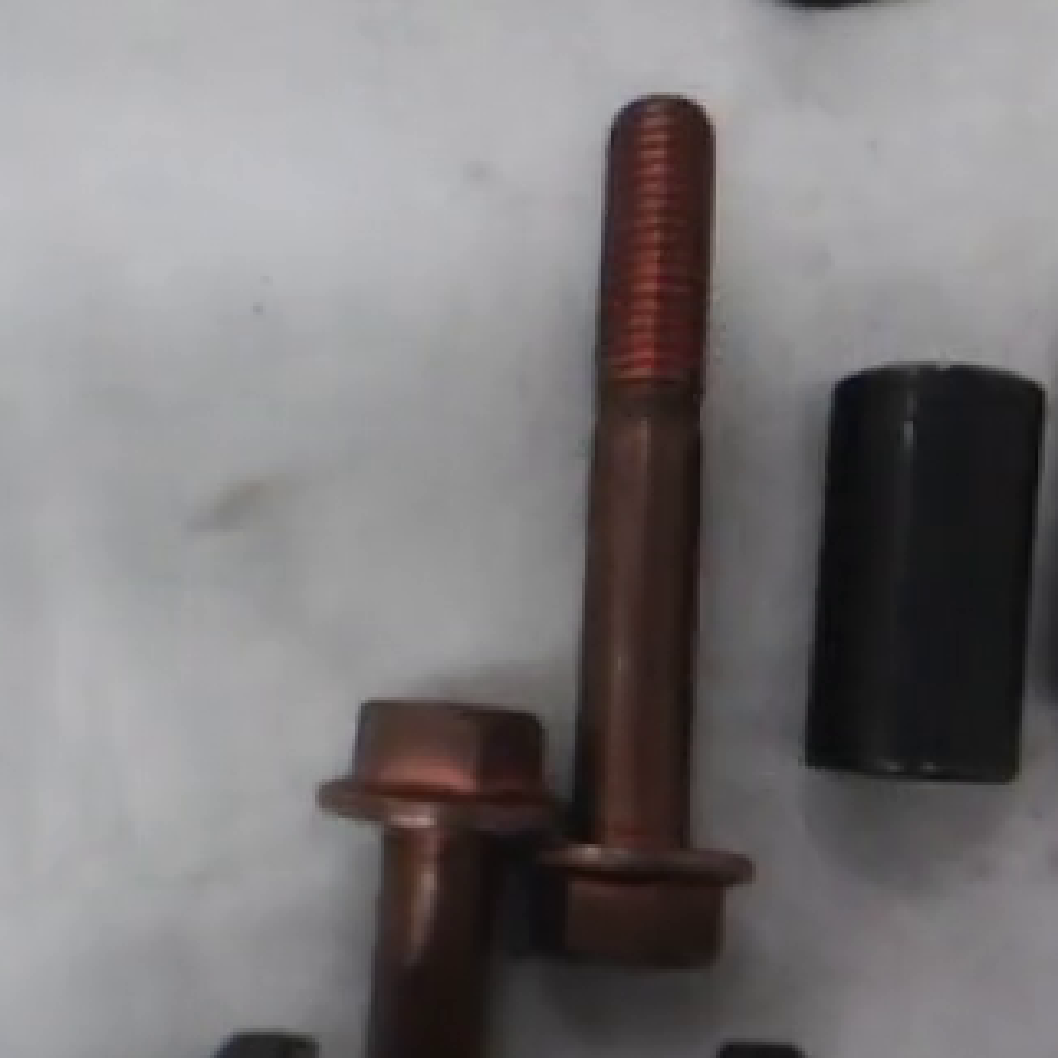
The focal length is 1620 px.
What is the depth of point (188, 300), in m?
0.14
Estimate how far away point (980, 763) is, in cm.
13.7
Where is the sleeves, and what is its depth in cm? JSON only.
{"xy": [928, 576], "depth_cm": 13.6}
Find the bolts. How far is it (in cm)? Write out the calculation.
Position in the image: (642, 527)
Edges: (637, 965), (711, 128)
Apparent span = sqrt((711 - 637)^2 + (965 - 128)^2) = 840 px
Physical span: about 7.3 cm
Distance = focal length * physical span / apparent span = 1620 * 7.3 / 840 = 14.1 cm
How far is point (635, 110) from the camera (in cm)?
14.2
